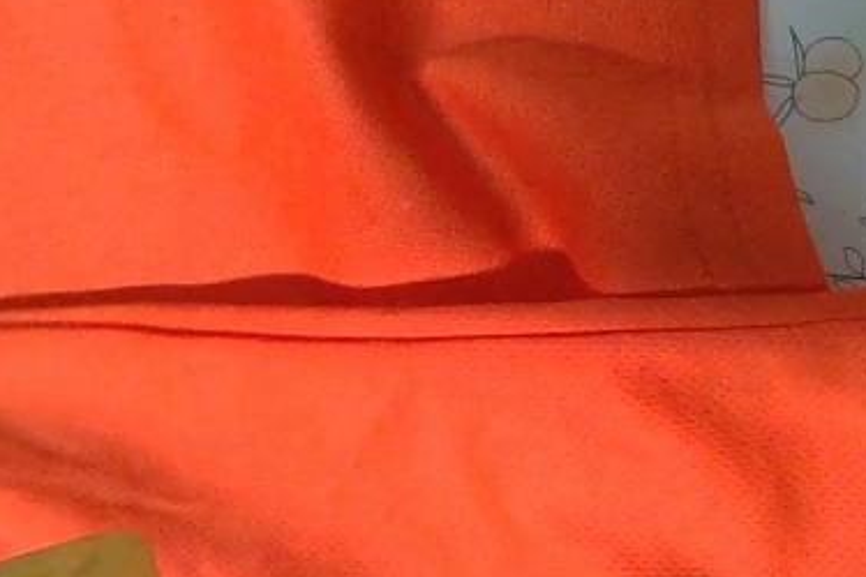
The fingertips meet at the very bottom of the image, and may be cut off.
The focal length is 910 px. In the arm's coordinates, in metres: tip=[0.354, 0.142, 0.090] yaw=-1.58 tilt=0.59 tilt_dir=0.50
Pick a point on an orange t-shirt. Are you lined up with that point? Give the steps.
Orange t-shirt: at (282, 188)
Spot straight below the gripper: (643, 455)
Gap right in the image ≈ -0.074 m
Gap up in the image ≈ 0.051 m
Image right, in the arm's axes = (cos(yaw), sin(yaw)) = (cos(-1.58), sin(-1.58)) = (-0.009, -1.000)
Image up, in the arm's axes = (-sin(yaw), cos(yaw)) = (1.000, -0.009)
Move = gap right × image right + gap up × image up = -0.074 × (-0.009, -1.000) + 0.051 × (1.000, -0.009) = (0.052, 0.074) m
Target = tip + move = (0.354, 0.142) + (0.052, 0.074) = (0.406, 0.216) m
Length of the move = √(0.052² + 0.074²) = 0.090 m
Lined up (within 0.02 m)? 0.090 ≥ 0.02, so no
